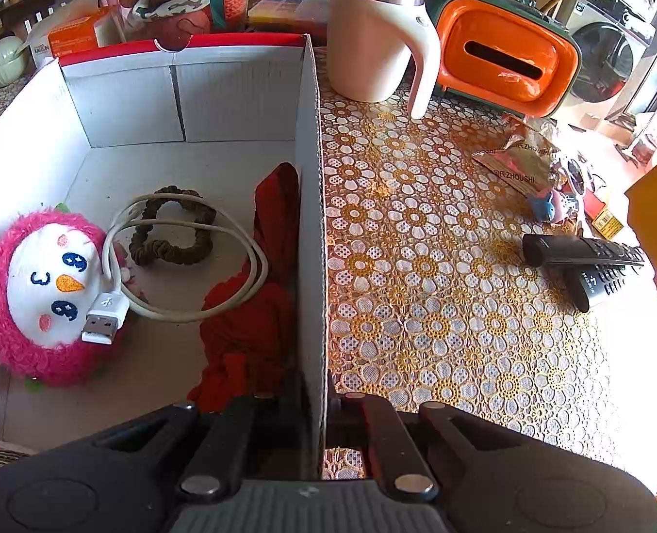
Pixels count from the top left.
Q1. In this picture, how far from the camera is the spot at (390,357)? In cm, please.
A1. 22.2 centimetres from the camera.

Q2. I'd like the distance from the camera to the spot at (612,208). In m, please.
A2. Looks like 0.338 metres.

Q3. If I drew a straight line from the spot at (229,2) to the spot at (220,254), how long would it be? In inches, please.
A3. Around 14.7 inches.

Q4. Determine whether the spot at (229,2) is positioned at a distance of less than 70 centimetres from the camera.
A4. yes

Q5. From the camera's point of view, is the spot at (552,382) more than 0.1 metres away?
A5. yes

